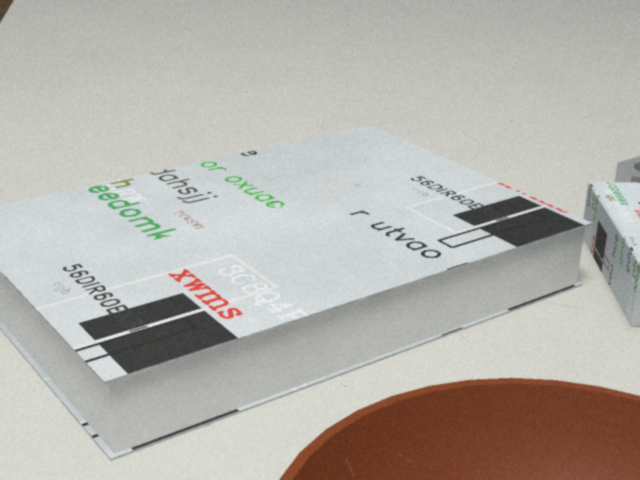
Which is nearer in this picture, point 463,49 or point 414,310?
point 414,310

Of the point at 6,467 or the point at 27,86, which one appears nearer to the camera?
the point at 6,467

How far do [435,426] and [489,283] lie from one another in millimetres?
121

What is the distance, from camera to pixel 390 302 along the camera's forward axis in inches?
14.47

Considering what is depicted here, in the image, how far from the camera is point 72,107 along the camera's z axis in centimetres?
63.7

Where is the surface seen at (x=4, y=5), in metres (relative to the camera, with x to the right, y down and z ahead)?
(-0.726, -0.540, 2.358)

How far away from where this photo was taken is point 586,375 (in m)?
0.37

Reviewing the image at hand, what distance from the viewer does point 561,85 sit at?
2.312ft

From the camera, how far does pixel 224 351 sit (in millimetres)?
330

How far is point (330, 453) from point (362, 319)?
0.10 metres

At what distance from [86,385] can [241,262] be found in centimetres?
8.0

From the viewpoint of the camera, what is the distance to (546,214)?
0.43 meters

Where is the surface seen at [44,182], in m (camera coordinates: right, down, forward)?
(-0.141, -0.029, 0.523)

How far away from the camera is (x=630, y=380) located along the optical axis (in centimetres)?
36.5

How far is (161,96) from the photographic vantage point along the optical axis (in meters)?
0.66

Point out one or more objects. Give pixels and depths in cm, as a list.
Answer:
- book [263, 276]: 36.9 cm

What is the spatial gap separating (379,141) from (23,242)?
0.619 ft

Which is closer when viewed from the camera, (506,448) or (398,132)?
(506,448)
